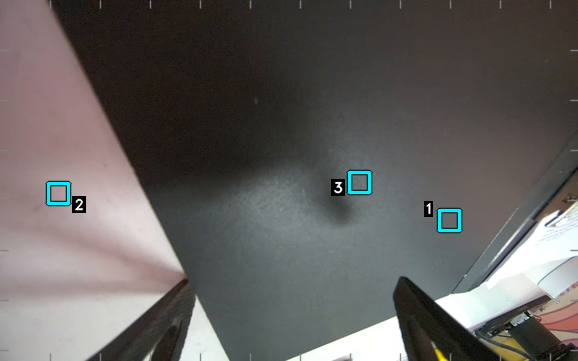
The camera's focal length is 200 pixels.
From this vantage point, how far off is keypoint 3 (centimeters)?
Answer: 9.5
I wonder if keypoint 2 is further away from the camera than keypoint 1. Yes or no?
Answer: No.
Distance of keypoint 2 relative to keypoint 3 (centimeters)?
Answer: 10.8
